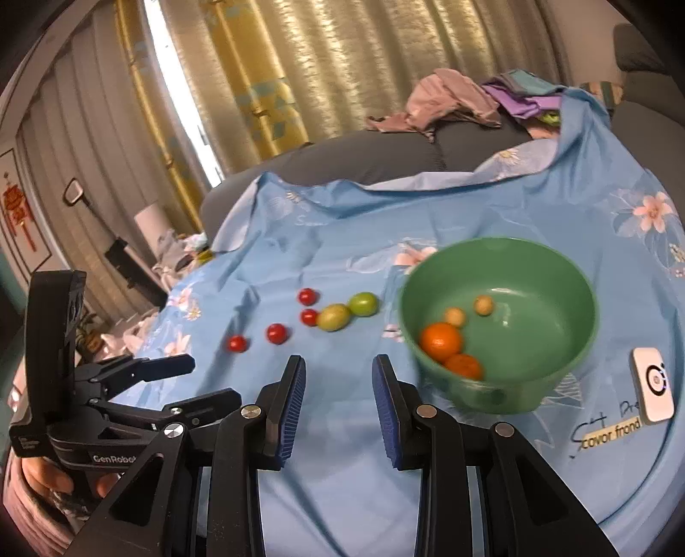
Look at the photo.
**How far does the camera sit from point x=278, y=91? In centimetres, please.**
86.1 cm

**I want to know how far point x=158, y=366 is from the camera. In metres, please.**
0.182 m

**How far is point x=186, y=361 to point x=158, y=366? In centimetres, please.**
2.8 cm

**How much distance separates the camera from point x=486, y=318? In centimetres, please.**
28.1 cm

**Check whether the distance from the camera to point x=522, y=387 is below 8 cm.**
Nope

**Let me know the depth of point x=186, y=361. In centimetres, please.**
20.4 cm

